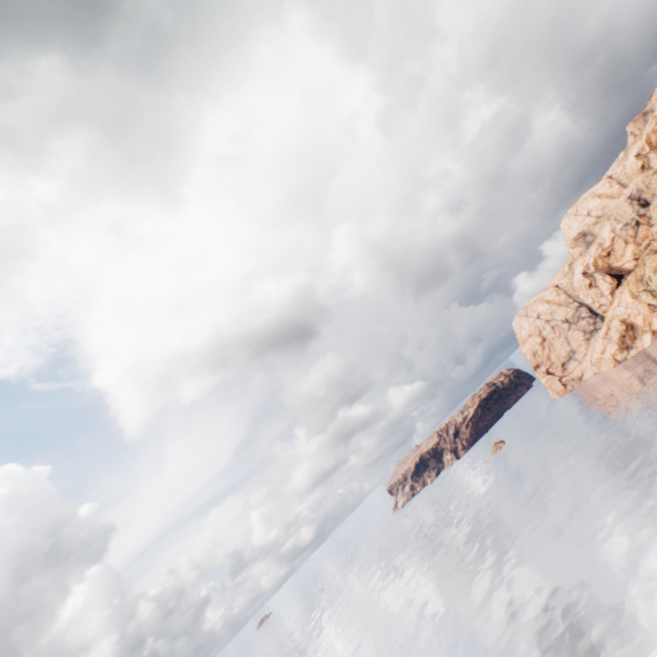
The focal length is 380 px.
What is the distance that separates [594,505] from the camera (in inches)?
2362

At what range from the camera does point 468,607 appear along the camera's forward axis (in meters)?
67.3

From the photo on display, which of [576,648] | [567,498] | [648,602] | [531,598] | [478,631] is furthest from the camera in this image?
[567,498]

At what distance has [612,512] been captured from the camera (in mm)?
54914

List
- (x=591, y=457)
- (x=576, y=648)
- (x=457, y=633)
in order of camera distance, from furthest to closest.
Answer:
1. (x=591, y=457)
2. (x=457, y=633)
3. (x=576, y=648)

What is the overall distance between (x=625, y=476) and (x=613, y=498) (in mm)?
4488

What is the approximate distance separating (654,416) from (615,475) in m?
14.1

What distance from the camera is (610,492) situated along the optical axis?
59.1 metres

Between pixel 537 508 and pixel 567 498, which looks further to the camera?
pixel 537 508

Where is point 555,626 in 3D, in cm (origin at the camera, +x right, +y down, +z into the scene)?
(2725, 3535, 4686)

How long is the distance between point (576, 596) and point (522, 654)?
9.54 metres

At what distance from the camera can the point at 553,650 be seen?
44277mm

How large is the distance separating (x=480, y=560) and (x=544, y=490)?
62.3ft

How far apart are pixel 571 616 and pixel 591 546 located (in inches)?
427

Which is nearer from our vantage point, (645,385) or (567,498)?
(567,498)

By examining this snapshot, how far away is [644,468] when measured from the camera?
186ft

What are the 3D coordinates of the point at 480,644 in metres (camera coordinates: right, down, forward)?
(21.76, 44.73, 56.30)

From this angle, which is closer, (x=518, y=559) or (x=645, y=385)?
(x=518, y=559)

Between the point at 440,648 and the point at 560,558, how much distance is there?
25281mm

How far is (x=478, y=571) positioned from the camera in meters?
74.4

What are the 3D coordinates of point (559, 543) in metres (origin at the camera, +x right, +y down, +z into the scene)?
(35.57, 32.76, 59.61)

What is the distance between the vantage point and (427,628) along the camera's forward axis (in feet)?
241

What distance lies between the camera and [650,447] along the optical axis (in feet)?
195
